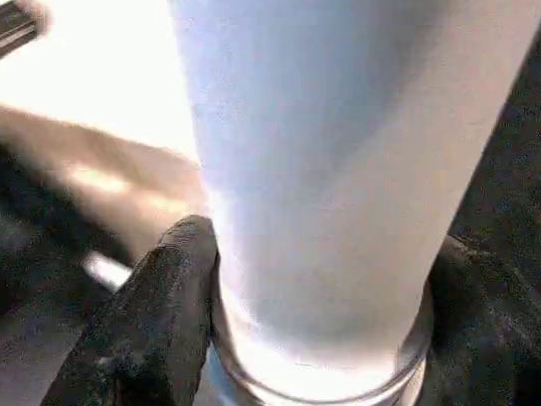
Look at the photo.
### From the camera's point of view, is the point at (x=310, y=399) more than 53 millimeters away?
Yes.

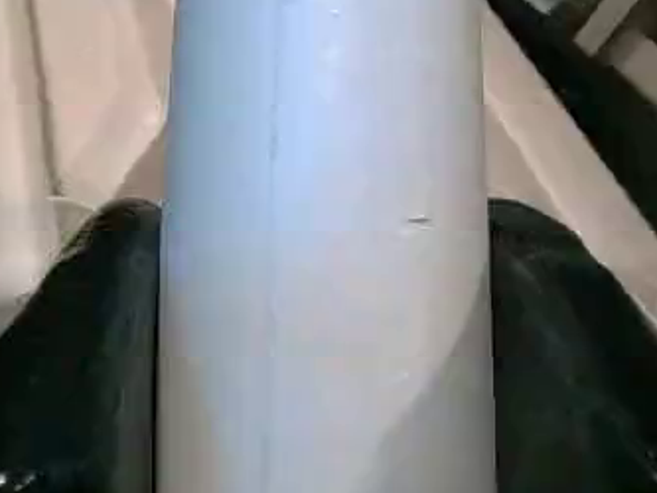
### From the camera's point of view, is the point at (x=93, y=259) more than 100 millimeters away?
No.

